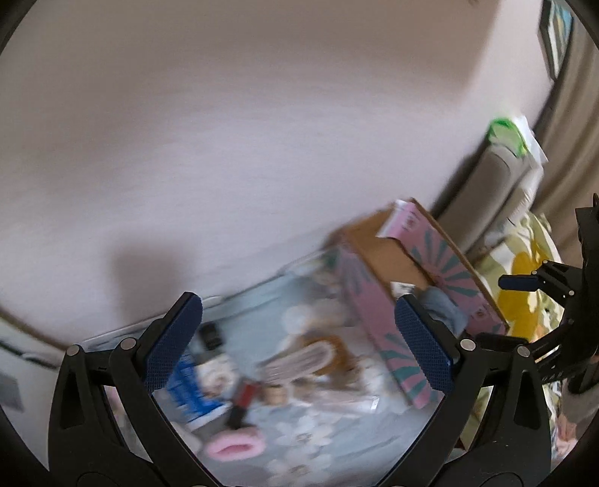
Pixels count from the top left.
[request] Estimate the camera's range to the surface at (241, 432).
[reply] 0.245 m
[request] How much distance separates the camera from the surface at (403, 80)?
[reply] 0.190 m
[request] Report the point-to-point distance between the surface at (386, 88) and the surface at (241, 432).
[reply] 0.467 m
